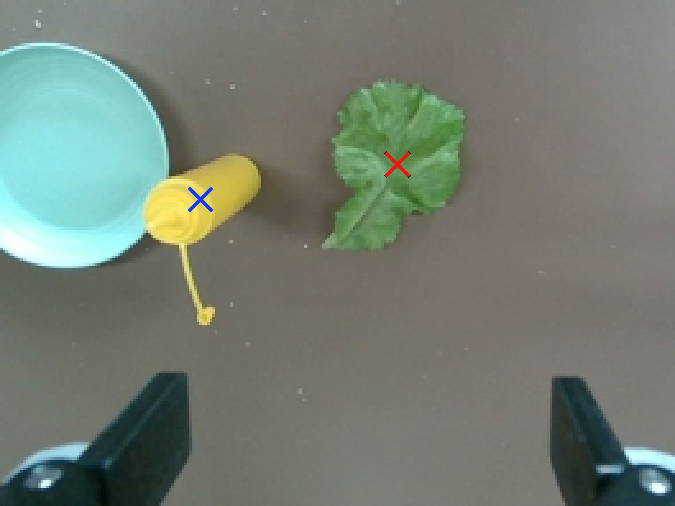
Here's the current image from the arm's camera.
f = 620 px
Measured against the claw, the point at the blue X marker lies left.
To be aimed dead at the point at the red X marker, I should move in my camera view up.
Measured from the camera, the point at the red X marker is 55 cm away.
